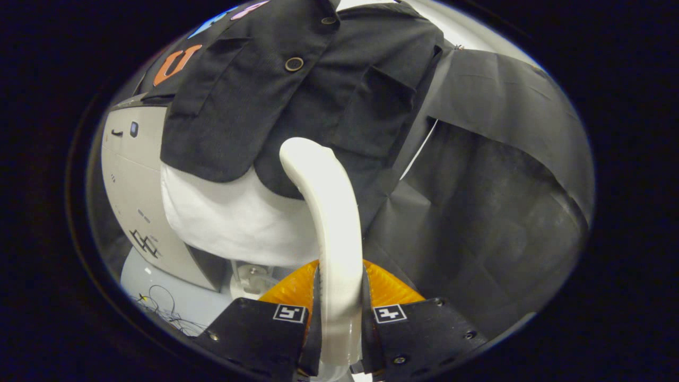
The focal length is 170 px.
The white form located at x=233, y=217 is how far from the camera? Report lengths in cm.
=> Along the camera's viewing axis, the white form located at x=233, y=217 is 22.2 centimeters out.
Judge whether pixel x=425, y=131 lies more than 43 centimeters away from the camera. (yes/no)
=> Yes.
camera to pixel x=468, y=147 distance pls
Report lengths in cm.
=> From the viewpoint of this photo, pixel x=468, y=147 is 52.5 centimeters away.
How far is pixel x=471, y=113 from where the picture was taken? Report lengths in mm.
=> Measured from the camera, pixel x=471, y=113 is 452 millimeters away.
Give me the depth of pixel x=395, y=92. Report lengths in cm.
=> The range from the camera to pixel x=395, y=92 is 18.3 centimeters.
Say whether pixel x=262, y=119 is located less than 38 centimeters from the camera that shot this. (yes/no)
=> Yes.
